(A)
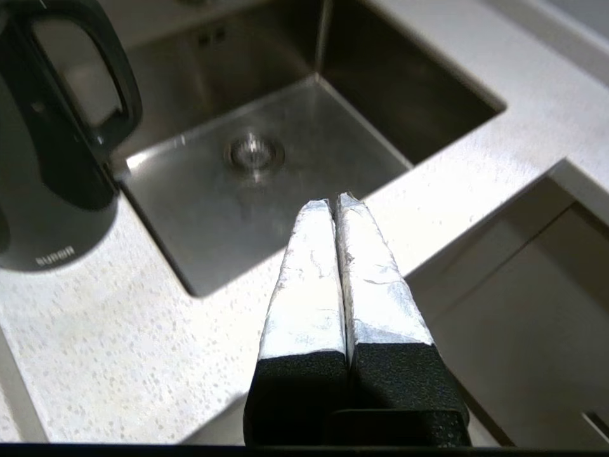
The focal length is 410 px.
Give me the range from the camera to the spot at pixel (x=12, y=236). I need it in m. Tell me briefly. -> About 0.342m from the camera.
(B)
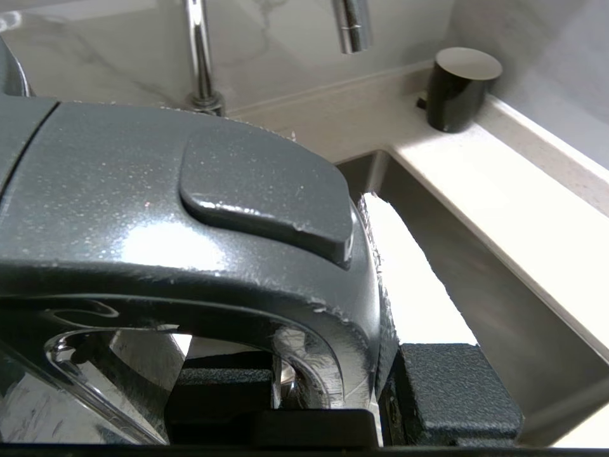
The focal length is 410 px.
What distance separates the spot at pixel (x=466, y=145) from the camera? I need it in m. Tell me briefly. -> Close to 0.629m.
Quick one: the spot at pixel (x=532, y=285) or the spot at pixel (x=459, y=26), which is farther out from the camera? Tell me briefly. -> The more distant is the spot at pixel (x=459, y=26).
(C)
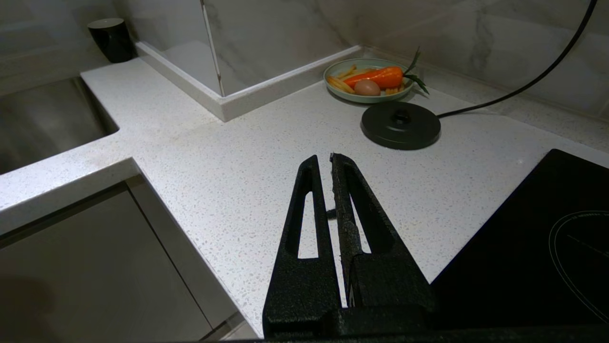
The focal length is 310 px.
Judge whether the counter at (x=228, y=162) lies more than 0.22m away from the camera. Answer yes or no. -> yes
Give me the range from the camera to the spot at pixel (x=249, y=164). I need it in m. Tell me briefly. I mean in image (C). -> Roughly 0.515m.
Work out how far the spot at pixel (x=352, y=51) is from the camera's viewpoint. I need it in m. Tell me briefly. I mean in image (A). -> I'd say 0.786m.
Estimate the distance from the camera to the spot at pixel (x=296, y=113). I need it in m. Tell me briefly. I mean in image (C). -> 0.626m from the camera.
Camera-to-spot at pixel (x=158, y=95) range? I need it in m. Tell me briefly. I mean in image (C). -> Looks like 0.702m.
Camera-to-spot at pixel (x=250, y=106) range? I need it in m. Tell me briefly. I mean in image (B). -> Roughly 0.570m from the viewpoint.
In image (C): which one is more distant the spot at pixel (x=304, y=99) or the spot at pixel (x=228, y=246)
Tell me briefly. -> Probably the spot at pixel (x=304, y=99).
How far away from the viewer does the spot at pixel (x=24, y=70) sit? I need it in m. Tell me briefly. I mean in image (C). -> Roughly 0.805m.
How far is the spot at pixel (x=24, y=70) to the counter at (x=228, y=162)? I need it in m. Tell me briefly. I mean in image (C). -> They're about 0.724m apart.
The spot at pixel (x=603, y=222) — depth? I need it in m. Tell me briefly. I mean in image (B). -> About 0.538m.
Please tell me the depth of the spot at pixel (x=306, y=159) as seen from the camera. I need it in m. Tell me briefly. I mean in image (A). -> 0.789m, roughly.
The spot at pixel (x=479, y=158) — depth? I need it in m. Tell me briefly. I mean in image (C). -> The camera is 0.508m from the spot at pixel (x=479, y=158).
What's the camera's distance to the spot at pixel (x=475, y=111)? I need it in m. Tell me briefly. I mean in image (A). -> Estimated at 0.641m.
